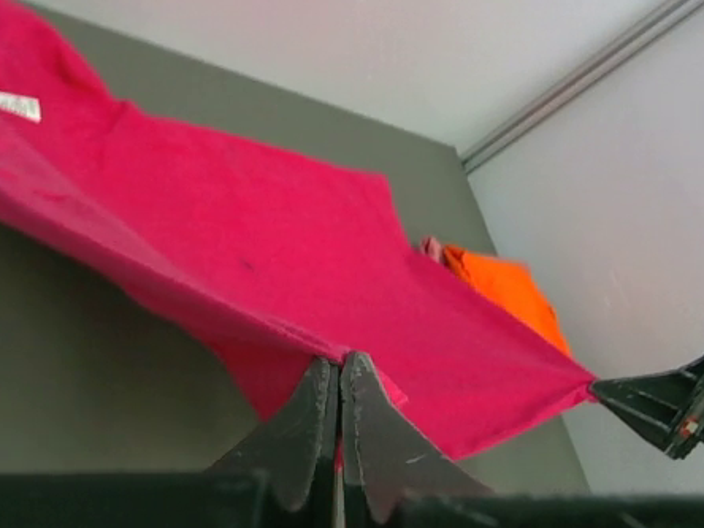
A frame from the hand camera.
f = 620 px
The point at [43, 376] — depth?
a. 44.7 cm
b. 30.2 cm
a.
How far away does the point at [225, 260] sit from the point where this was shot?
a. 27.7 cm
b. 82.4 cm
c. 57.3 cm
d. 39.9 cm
c.
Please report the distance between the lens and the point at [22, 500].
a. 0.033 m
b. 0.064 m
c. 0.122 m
a.
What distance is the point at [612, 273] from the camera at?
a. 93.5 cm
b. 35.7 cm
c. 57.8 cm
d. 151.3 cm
a.
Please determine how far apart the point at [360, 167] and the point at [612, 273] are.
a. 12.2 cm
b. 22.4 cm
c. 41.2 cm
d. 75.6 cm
c.
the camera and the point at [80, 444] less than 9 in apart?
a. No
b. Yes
a.
